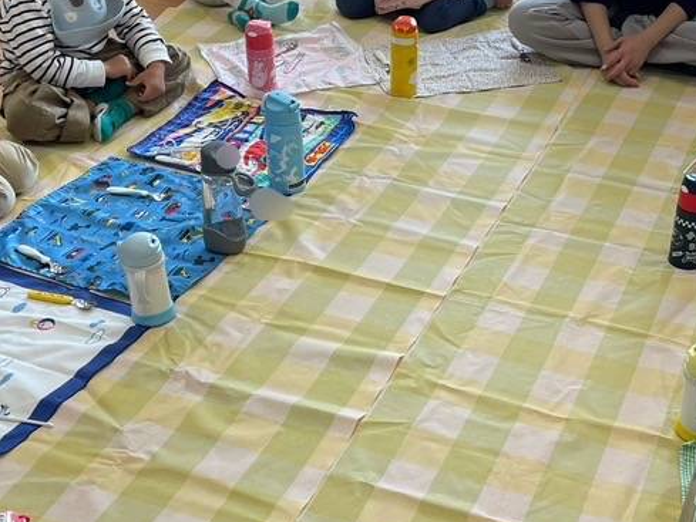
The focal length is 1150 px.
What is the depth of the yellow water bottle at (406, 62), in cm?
326.8
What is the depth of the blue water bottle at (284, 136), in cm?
279.1
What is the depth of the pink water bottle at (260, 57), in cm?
327.5
